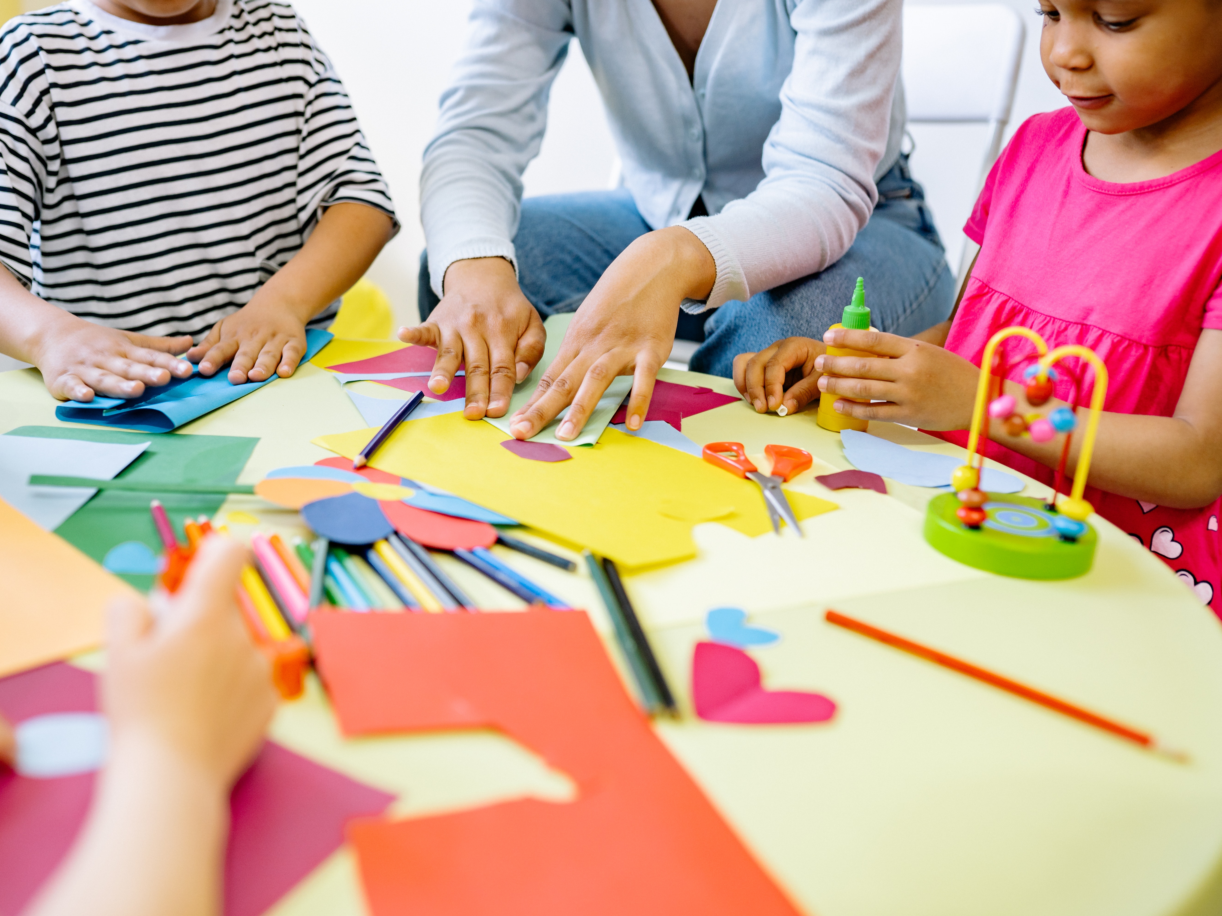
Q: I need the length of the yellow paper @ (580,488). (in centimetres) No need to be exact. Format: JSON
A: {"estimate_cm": 28}
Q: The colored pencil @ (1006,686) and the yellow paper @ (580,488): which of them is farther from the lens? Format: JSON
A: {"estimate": "yellow paper"}
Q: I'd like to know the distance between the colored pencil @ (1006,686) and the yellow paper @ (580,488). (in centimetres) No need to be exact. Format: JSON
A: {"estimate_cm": 24}
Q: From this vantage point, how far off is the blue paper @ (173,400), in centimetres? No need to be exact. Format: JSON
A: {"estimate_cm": 82}
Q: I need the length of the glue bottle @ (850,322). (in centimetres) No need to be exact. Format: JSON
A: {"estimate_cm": 9}
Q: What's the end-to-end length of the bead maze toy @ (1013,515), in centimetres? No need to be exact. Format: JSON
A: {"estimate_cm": 11}
